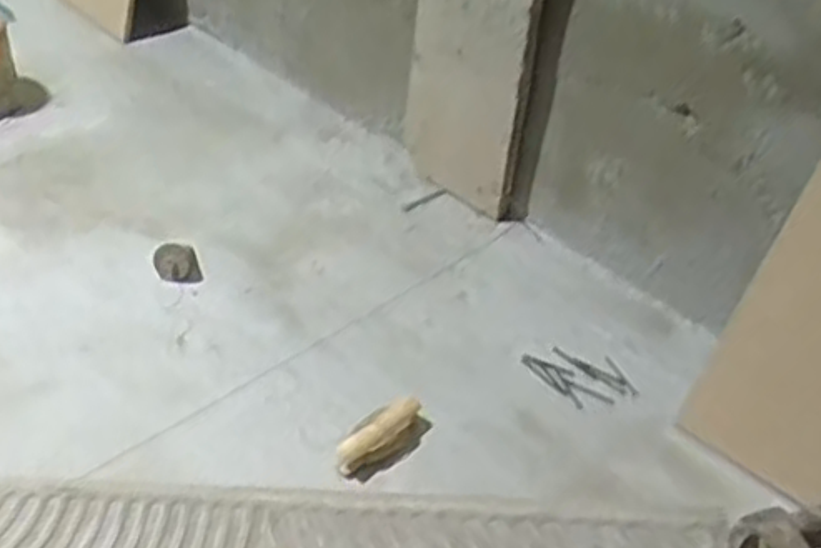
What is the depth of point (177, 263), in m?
0.996
